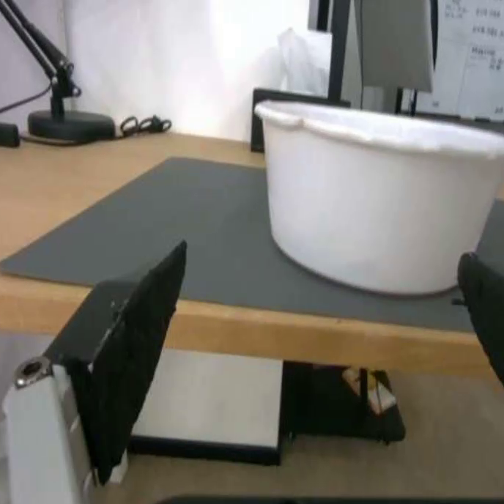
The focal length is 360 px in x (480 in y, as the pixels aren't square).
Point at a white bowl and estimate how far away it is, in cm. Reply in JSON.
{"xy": [380, 198], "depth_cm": 26.2}
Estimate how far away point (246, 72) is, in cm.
82.0
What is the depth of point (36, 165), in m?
0.503
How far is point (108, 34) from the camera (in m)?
0.791
